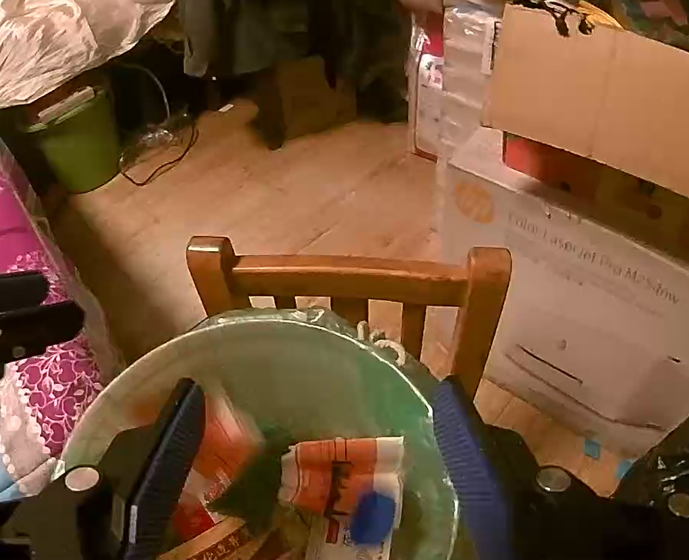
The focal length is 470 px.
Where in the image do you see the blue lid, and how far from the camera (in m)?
(374, 510), 0.295 m

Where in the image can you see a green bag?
(397, 356)

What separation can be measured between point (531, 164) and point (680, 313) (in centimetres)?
27.6

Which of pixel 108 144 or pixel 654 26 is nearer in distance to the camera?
pixel 654 26

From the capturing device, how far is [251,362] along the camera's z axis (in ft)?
1.10

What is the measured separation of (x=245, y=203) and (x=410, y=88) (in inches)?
22.12

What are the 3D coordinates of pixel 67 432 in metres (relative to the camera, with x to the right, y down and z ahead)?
(-0.212, 0.120, 0.306)

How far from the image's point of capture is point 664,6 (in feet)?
1.00

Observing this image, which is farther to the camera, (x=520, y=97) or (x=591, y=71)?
(x=520, y=97)

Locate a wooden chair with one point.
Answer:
(351, 272)

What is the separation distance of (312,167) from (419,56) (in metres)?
0.46

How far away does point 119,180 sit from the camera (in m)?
1.41

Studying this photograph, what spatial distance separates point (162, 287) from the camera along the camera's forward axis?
43.18 inches

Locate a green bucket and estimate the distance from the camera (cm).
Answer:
(82, 141), 125.4 cm

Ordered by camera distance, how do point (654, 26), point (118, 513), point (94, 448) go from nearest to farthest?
point (118, 513), point (94, 448), point (654, 26)

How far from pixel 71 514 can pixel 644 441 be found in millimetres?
851

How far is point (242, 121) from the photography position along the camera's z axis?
5.198ft

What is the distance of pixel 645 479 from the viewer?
0.51 meters

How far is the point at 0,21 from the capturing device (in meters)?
0.94

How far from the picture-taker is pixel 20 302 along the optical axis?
182 millimetres

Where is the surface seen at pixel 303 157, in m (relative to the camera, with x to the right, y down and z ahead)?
(-0.125, -0.373, 1.410)
